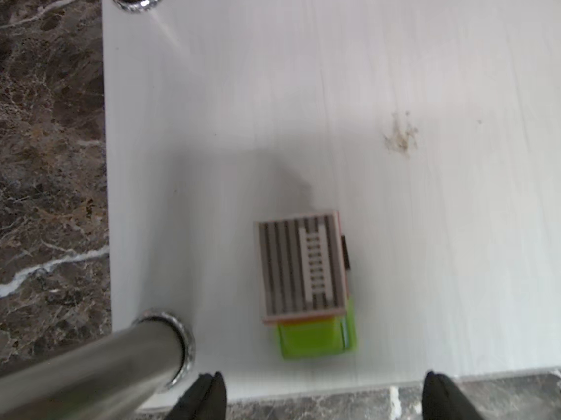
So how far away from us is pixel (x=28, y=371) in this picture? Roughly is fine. Around 4 inches.
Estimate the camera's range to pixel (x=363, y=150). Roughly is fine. Roughly 5 inches.
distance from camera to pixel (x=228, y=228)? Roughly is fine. 6 inches or so.
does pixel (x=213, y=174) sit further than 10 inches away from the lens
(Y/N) N
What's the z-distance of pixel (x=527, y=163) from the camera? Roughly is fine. It's about 5 inches away.
